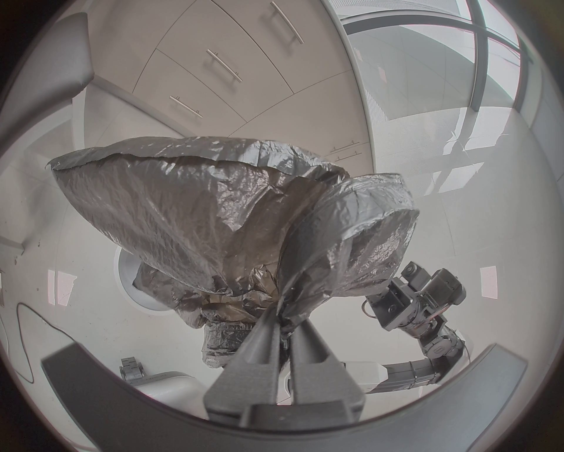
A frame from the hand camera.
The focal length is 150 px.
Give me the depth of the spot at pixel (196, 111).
46.4 centimetres.
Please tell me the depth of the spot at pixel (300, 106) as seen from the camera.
47.9 centimetres.
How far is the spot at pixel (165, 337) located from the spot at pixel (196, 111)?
88.0 centimetres.
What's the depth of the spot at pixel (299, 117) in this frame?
52.6 centimetres.
